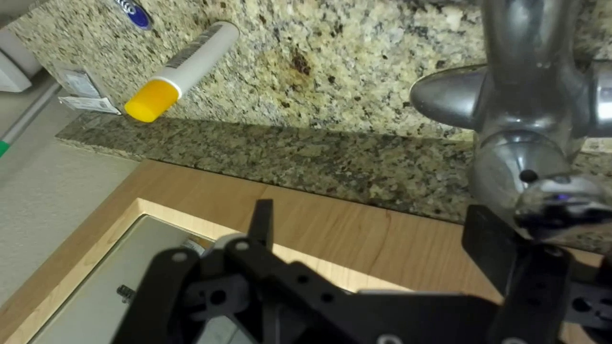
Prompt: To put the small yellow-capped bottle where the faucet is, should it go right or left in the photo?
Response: right

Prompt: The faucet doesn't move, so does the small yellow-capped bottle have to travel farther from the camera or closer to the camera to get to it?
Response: closer

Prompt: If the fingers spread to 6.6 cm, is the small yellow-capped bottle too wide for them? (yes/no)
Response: no

